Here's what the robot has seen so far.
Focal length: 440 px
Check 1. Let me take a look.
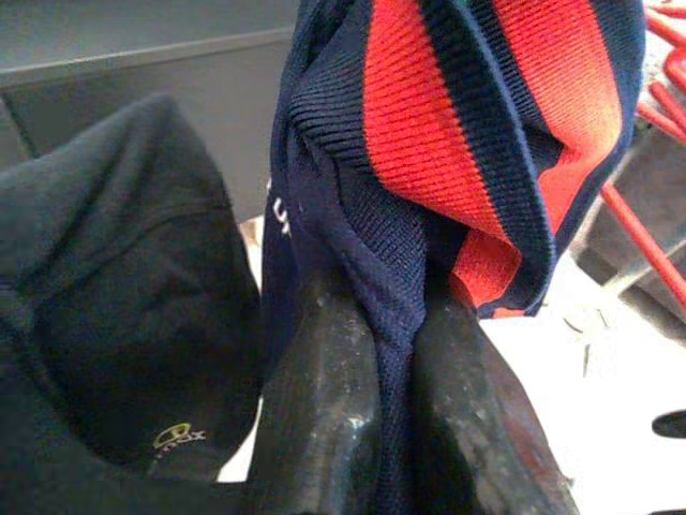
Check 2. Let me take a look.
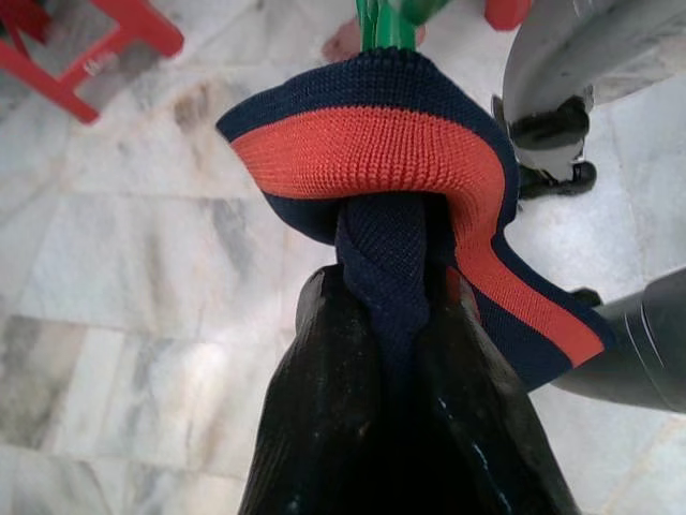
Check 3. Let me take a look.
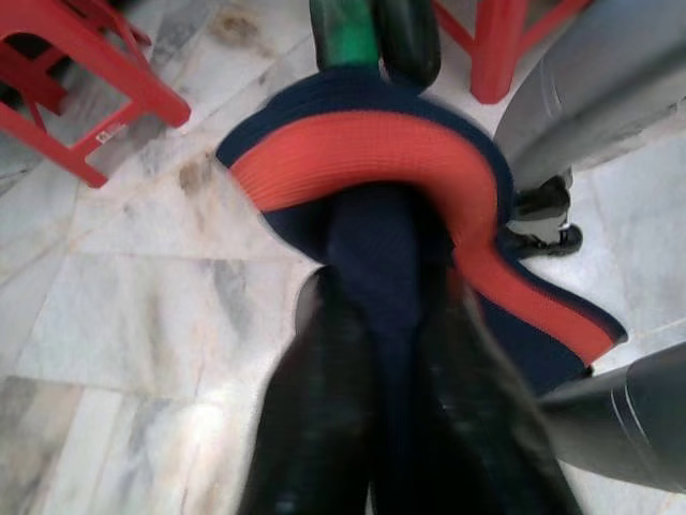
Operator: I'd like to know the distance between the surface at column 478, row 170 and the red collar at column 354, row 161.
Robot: 22 mm
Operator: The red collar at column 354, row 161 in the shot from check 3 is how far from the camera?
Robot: 72 mm
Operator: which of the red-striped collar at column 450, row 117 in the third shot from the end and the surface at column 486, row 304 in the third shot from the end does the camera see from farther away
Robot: The surface at column 486, row 304 in the third shot from the end
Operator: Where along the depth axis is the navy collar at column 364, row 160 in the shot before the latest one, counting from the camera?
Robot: 65 mm
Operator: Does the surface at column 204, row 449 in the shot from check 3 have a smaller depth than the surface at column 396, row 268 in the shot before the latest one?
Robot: No
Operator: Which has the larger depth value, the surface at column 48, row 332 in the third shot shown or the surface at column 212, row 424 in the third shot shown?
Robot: The surface at column 48, row 332 in the third shot shown
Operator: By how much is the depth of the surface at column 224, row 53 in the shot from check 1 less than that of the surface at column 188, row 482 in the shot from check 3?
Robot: 409 mm
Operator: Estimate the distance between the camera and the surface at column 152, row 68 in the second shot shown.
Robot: 1016 mm
